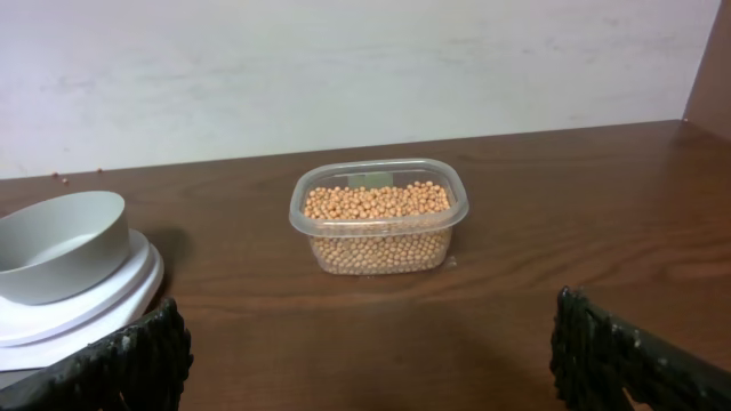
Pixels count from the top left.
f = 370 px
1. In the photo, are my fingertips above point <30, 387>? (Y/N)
Y
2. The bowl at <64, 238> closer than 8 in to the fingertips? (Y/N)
N
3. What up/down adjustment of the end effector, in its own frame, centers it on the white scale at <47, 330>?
down 5.3 in
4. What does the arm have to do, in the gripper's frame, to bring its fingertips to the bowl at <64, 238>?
left 11.5 in, down 4.3 in, forward 9.4 in
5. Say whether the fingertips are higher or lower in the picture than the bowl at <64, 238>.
lower
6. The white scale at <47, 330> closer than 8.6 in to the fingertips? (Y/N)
N
